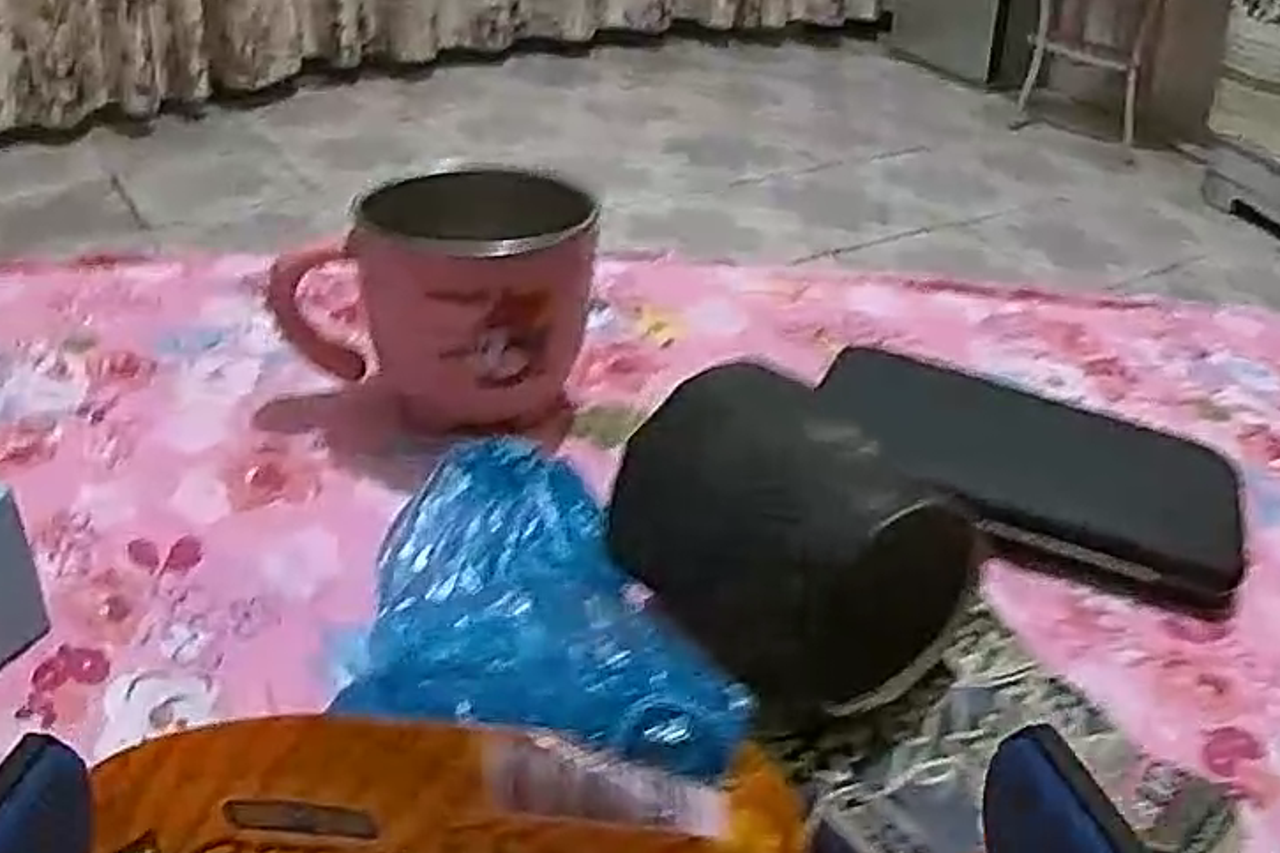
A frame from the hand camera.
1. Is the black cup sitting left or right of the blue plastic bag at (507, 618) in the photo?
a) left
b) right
b)
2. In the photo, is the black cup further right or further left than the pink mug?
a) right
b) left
a)
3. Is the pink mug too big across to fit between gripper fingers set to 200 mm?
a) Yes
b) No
b)
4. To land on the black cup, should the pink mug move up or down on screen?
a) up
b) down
b)
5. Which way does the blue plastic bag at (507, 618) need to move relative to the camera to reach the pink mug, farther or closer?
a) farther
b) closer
a)
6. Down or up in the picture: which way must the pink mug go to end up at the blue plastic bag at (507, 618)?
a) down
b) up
a)
